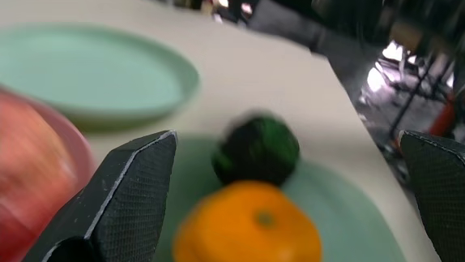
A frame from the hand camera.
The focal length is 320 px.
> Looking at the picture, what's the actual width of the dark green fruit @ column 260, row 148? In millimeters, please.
approx. 57 mm
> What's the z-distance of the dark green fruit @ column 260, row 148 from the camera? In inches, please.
approx. 8.1 in
